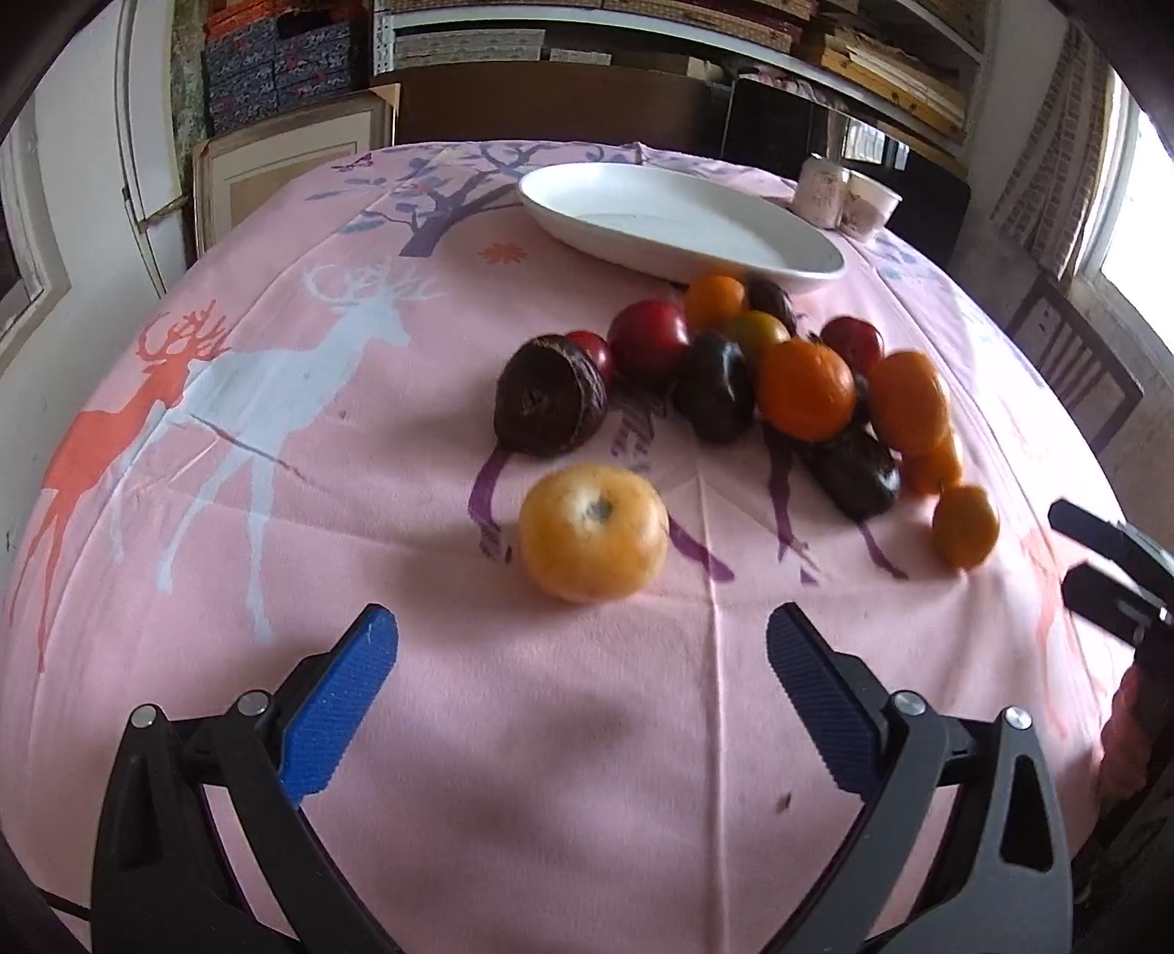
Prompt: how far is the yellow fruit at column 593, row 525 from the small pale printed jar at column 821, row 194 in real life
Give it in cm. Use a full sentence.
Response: The actual distance between the small pale printed jar at column 821, row 194 and the yellow fruit at column 593, row 525 is close to 54.5 centimeters.

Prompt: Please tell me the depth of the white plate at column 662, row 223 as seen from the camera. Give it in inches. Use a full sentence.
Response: From the lens, the white plate at column 662, row 223 is about 12.8 inches away.

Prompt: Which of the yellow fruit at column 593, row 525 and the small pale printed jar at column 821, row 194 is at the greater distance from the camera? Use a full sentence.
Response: Of the yellow fruit at column 593, row 525 and the small pale printed jar at column 821, row 194, the more remote from the camera is the small pale printed jar.

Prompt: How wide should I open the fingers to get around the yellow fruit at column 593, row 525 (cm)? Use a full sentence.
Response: The true width of the yellow fruit at column 593, row 525 is 4.1 centimeters.

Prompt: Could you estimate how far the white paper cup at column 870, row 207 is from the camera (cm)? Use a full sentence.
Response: The z-distance from the camera to the white paper cup at column 870, row 207 is 39.6 centimeters.

